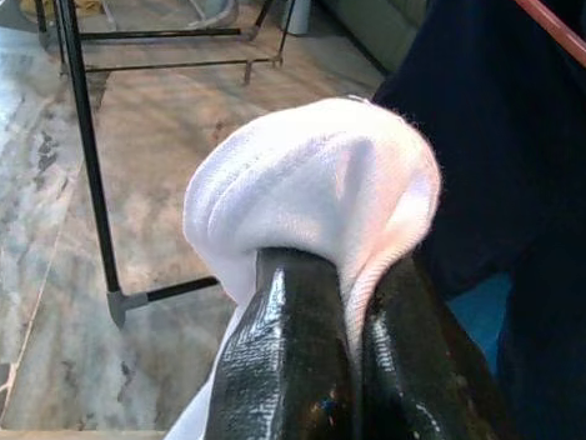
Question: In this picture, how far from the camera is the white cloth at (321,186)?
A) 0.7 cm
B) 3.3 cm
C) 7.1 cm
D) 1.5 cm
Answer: C) 7.1 cm

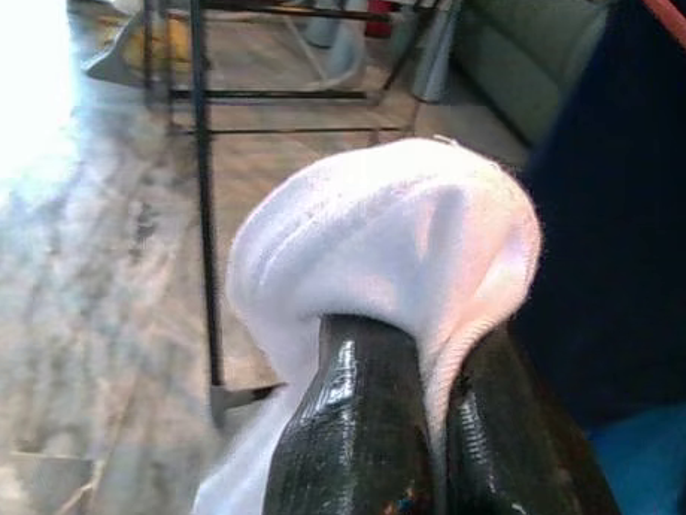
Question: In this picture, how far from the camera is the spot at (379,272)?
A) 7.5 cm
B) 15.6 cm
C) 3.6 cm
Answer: A) 7.5 cm

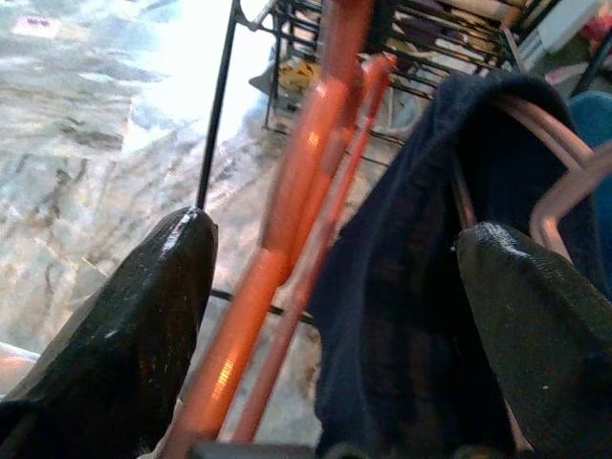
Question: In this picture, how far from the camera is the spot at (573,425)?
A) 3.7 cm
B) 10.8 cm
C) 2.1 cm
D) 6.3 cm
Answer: D) 6.3 cm

